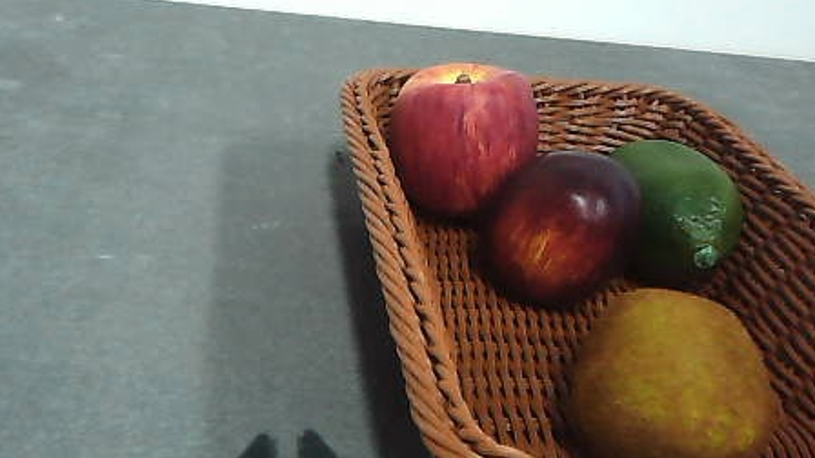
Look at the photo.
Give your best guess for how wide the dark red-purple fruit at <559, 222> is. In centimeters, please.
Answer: 6.8
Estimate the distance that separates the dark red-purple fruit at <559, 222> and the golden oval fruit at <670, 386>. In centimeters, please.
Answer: 9.1
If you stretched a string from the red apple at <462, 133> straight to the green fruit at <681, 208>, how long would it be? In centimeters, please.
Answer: 9.5
